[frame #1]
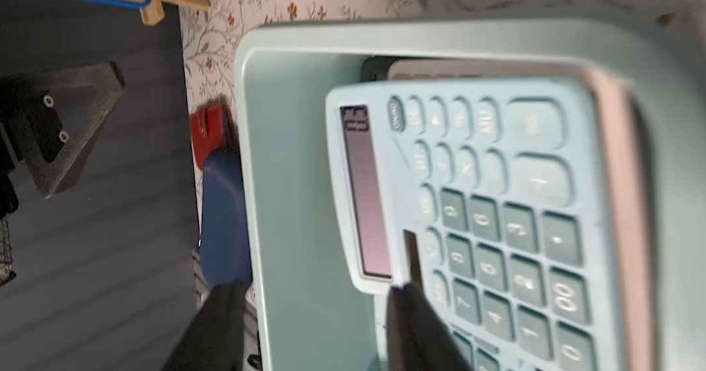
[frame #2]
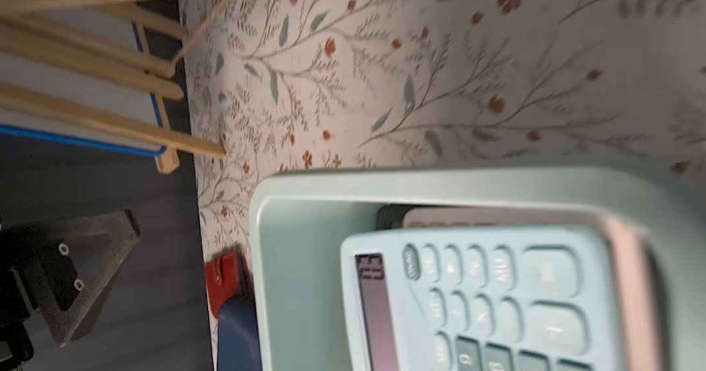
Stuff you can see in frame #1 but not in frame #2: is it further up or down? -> down
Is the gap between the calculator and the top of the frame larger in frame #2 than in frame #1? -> yes
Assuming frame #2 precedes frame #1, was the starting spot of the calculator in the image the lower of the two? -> yes
